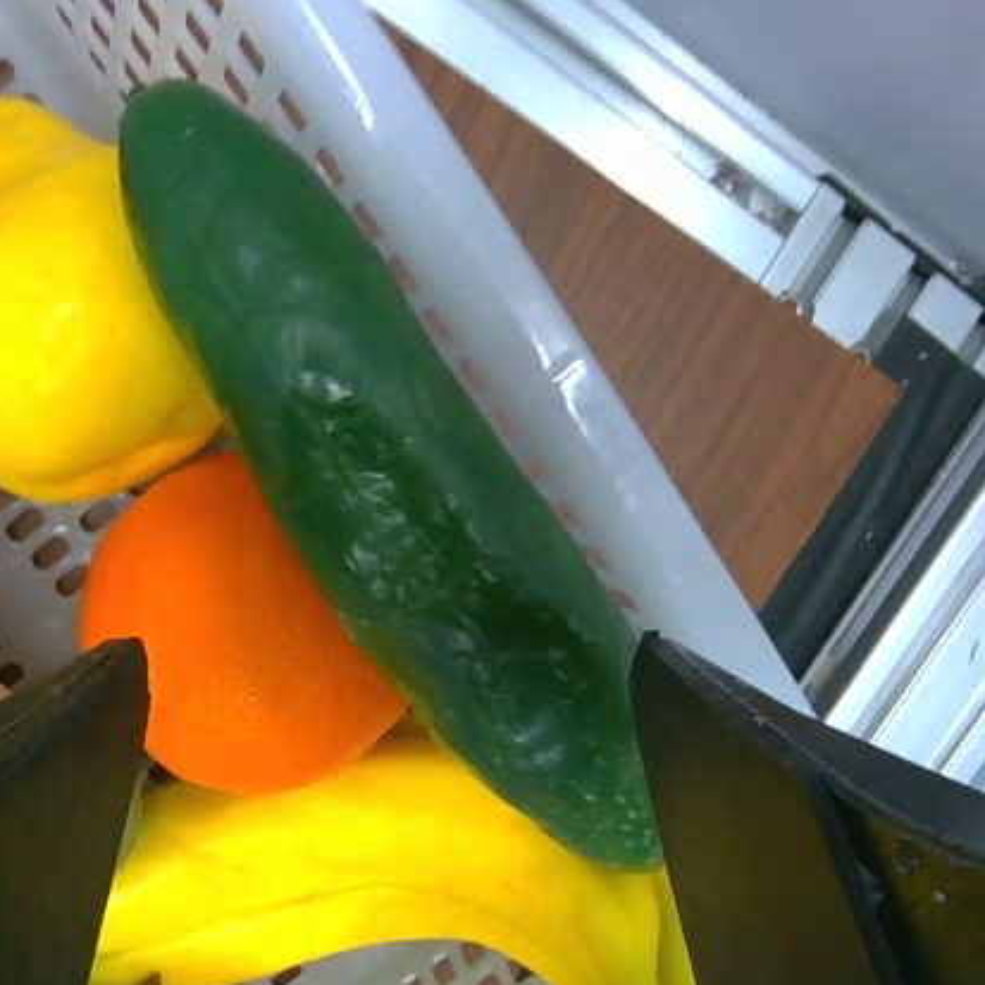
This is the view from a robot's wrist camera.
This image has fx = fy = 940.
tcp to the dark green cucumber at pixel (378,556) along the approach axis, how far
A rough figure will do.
1 cm.

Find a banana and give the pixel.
(401,890)

